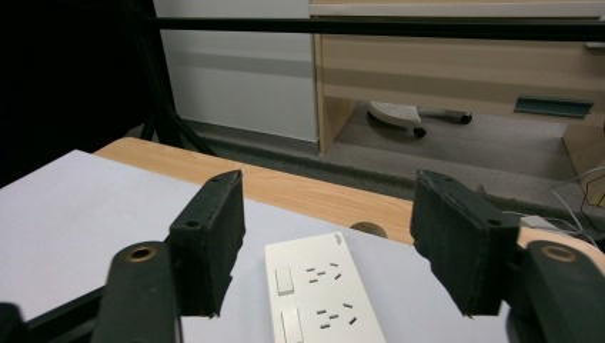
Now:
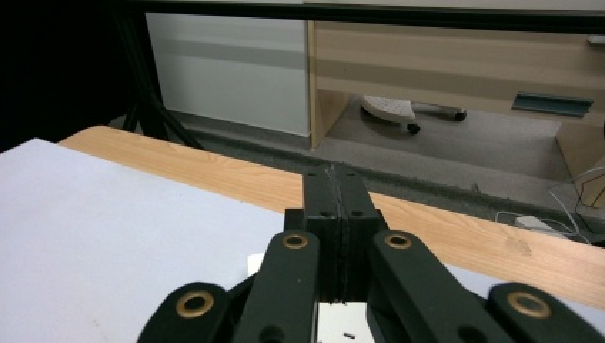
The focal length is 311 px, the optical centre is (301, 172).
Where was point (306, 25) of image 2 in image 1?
[312, 36]
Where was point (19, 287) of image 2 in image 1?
[78, 273]
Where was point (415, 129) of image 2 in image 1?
[422, 133]
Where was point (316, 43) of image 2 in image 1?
[322, 53]
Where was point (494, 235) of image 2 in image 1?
hidden
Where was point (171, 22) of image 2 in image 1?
[184, 36]
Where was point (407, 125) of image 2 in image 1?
[413, 129]
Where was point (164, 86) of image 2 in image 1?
[178, 96]
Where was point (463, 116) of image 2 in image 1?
[468, 119]
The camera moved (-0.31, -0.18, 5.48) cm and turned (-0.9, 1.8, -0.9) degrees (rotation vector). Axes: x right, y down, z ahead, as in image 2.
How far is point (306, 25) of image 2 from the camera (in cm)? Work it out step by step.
In image 1: (312, 36)
Lens distortion: small
With the camera's turn undone = (312, 36) rotated by (0.9, -1.8, 0.9) degrees = (304, 30)
Shift in y = 30 − 25 = 5 px, too small to triangulate
Depth by eye ≈ 127.7 cm
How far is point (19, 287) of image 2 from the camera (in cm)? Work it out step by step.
In image 1: (78, 273)
Lens distortion: small
With the camera's turn undone = (78, 273) rotated by (0.9, -1.8, 0.9) degrees = (62, 266)
Shift in x = 62 − 19 = 43 px
Pixels from centre = 62 − 301 = -239 px
Depth = (focal length × move right − pixels from centre × move ahead) ÷ shift = (311 × (-0.31) − (-239) × 5.48) ÷ 43 = (-96.41 − (-1309.72)) ÷ 43 = 1213.31 ÷ 43 = 28.2 cm
